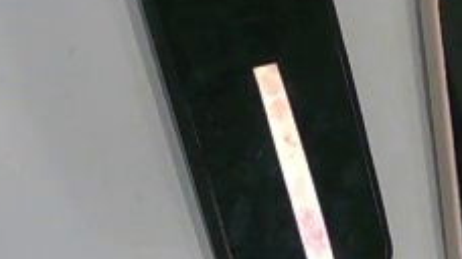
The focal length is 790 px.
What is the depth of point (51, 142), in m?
0.289
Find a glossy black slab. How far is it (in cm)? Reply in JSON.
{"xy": [264, 122], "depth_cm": 31.6}
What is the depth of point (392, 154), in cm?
35.7
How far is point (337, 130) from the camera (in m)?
0.331
